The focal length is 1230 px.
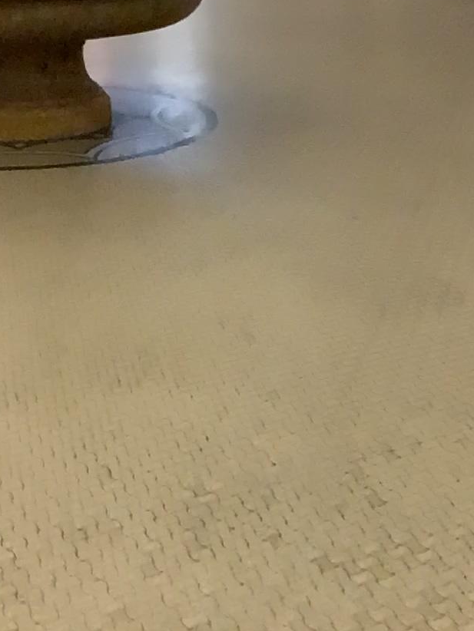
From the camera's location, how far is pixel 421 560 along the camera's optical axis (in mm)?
2433

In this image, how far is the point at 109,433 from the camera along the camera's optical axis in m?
2.96

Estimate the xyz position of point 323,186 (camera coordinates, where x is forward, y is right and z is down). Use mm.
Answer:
(5006, 350, -524)

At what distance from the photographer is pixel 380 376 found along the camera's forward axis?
3.27 metres

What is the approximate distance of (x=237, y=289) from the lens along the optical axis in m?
3.91

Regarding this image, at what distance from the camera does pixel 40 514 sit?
2.61 metres

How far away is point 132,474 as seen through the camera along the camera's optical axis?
2.77 m

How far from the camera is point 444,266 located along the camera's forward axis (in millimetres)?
4115

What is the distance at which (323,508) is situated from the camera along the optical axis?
8.60 ft

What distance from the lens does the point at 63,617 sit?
226 centimetres
